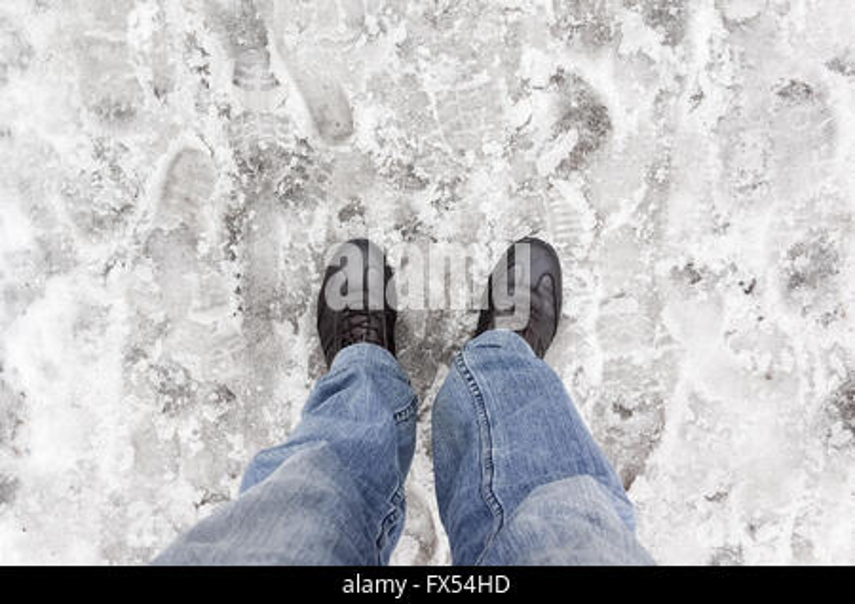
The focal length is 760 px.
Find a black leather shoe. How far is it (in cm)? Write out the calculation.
Position in the image: (356, 301)
Opposite edges: (331, 365), (363, 240)
Span in the image = sqrt((363 - 331)^2 + (365 - 240)^2) = 129 px
Actual span ≈ 18.0 cm
Depth = focal length * actual span / span in the image = 760 * 18.0 / 129 = 106.0 cm
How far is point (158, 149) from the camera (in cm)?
104.5
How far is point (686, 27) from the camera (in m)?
1.034
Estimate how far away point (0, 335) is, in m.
1.066
